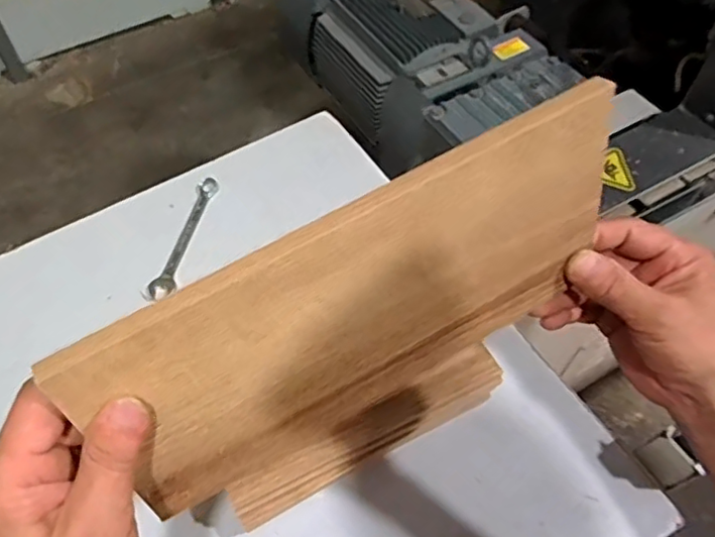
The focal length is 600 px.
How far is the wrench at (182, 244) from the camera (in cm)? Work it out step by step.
Edge pixels: (215, 179), (154, 301)
Actual size parallel to the image plane ≈ 18.2 cm
Size in pixels = √((215 − 154)² + (301 − 179)²) = 136 px
Depth = focal length × actual size / size in pixels = 600 × 18.2 / 136 = 80.3 cm
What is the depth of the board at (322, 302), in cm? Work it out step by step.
Edge pixels: (35, 387), (613, 89)
Actual size parallel to the image plane ≈ 33.7 cm
Size in pixels = √((613 − 35)² + (387 − 89)²) = 650 px
Depth = focal length × actual size / size in pixels = 600 × 33.7 / 650 = 31.1 cm
